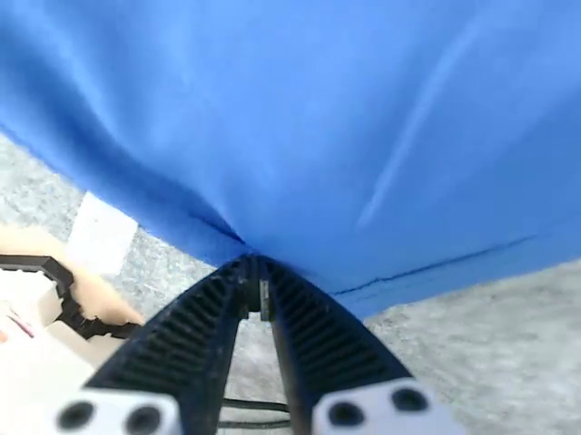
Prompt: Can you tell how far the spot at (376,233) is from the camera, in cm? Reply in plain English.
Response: 12.0 cm or so.

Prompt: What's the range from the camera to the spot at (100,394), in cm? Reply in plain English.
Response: Maybe 7.6 cm.

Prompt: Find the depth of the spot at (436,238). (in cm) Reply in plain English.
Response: Roughly 11.5 cm.

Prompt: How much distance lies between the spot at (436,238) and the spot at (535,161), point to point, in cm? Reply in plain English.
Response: About 3.2 cm, straight-line.

